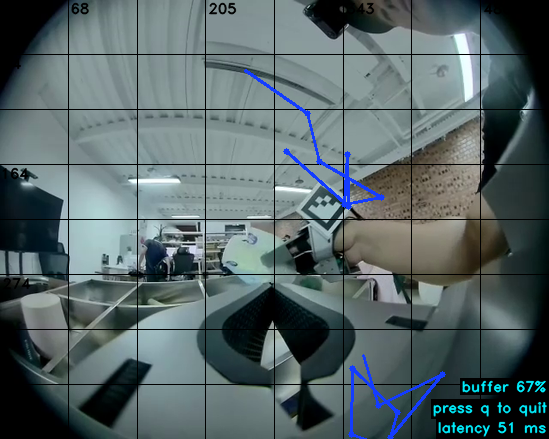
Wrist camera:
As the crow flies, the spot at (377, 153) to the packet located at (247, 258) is 3.48 m.
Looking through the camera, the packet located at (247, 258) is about 0.27 m away.
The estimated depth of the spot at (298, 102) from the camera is 1.38 m.
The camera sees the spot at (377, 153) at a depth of 2.26 m.
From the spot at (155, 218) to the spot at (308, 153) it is 5.20 m.
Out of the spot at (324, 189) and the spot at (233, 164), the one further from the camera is the spot at (233, 164).
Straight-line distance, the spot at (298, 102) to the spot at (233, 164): 1.81 m.
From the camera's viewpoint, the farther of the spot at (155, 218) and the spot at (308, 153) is the spot at (155, 218).
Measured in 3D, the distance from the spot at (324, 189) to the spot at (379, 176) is 3.37 m.
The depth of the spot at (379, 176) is 2.42 m.
